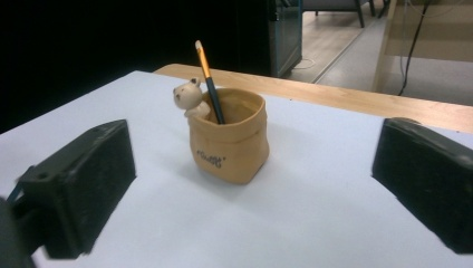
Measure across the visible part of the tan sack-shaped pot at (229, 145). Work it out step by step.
True size ≈ 9.9 cm
Edges: (225, 88), (231, 181)
Apparent size = √((231 - 225)² + (181 - 88)²) = 93 px
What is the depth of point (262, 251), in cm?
19.3
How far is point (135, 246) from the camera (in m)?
0.212
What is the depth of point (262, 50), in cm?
149.1
